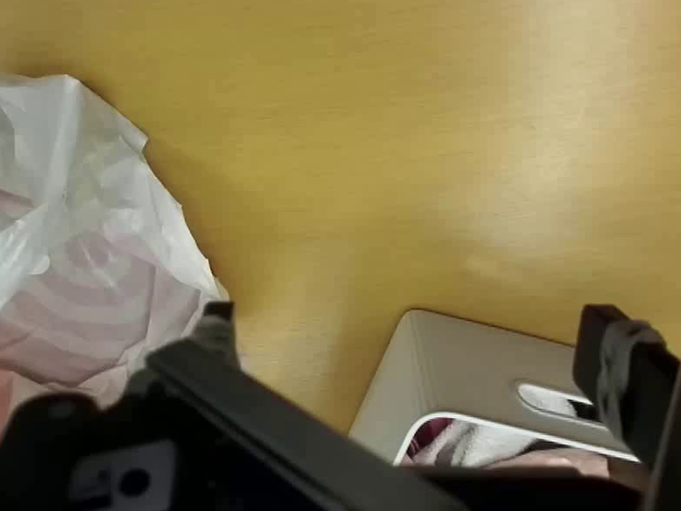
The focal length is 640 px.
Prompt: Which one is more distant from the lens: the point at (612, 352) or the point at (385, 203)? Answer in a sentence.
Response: Between the point at (612, 352) and the point at (385, 203), the one lying at greater depth is the point at (385, 203).

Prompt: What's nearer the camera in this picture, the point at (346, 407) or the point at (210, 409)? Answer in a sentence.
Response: Weighing the point at (346, 407) against the point at (210, 409) for camera distance, the nearer is the point at (210, 409).

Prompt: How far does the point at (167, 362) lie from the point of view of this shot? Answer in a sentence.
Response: The point at (167, 362) has a depth from the camera of 4.5 inches.

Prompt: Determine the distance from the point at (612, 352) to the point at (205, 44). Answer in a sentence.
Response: The distance of the point at (612, 352) from the point at (205, 44) is about 17.2 inches.

